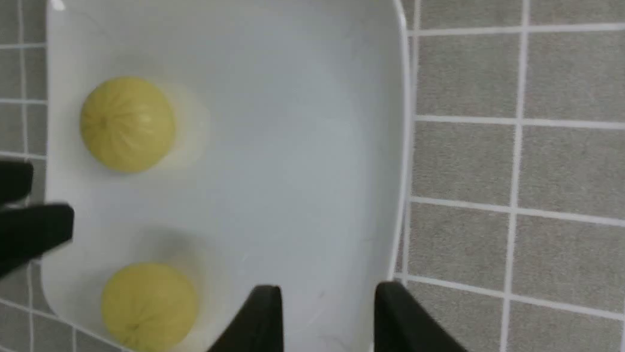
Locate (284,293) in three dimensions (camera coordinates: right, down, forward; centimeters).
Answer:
(-1.6, 6.7, 30.7)

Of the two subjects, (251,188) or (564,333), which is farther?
(251,188)

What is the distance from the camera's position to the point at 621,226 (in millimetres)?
235

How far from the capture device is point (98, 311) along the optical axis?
1.192ft

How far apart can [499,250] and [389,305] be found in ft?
0.569

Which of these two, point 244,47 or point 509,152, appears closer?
point 509,152

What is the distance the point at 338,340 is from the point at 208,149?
134 mm

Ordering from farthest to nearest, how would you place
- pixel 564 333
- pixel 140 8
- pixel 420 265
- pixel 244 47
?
pixel 140 8
pixel 244 47
pixel 420 265
pixel 564 333

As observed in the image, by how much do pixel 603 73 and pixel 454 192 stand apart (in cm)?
8.1

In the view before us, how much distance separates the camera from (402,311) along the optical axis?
0.099 metres

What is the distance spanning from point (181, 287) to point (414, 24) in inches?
7.67

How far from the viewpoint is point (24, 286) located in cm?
42.5

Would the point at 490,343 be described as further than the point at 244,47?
No

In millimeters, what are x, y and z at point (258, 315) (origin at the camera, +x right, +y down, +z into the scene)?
(-10, 25, 99)

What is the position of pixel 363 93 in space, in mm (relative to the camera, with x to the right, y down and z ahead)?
(26, -42, 278)

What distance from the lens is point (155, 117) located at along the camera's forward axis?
0.307m

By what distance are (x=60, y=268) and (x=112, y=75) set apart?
0.451 feet

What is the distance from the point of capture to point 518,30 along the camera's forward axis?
25.0 cm

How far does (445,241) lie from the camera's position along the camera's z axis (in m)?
0.270

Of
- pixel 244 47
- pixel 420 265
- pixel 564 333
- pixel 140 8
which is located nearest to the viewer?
pixel 564 333

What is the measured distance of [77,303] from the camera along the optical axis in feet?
1.208

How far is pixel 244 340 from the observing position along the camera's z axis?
0.090 meters

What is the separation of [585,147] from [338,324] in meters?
0.149
